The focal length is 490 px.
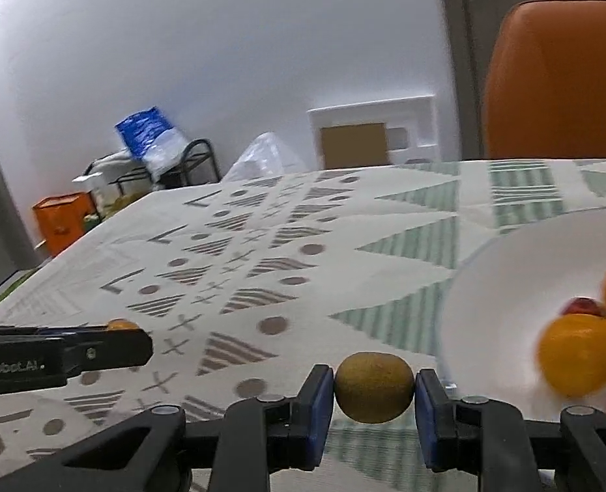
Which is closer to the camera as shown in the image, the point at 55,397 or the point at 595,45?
the point at 55,397

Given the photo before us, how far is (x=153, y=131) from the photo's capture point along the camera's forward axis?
194.1cm

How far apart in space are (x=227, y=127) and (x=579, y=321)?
1881 mm

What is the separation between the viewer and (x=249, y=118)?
188.8 cm

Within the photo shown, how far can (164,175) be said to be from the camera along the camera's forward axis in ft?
6.38

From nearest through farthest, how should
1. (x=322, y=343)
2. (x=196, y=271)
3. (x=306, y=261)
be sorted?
(x=322, y=343)
(x=306, y=261)
(x=196, y=271)

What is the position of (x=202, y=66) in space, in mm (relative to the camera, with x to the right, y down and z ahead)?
(-423, -722, 1852)

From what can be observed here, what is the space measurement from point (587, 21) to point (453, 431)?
28.28 inches

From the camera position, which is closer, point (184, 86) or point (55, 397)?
point (55, 397)

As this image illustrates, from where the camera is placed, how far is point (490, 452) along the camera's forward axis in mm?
71

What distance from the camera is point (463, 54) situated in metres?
1.47

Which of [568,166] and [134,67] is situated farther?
[134,67]

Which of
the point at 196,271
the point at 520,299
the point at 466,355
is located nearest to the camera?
the point at 466,355

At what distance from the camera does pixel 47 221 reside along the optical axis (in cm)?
245.1

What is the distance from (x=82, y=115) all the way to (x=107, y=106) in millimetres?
192

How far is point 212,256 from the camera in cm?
41.2

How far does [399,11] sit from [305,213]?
1.33 m

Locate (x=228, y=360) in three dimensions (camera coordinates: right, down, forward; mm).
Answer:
(-45, 67, 282)

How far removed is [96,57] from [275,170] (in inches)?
43.72

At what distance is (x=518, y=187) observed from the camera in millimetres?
390

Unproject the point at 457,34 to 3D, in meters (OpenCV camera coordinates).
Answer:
(0.488, -0.708, 1.448)

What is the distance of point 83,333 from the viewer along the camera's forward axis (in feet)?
0.60

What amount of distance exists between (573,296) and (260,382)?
0.18 meters
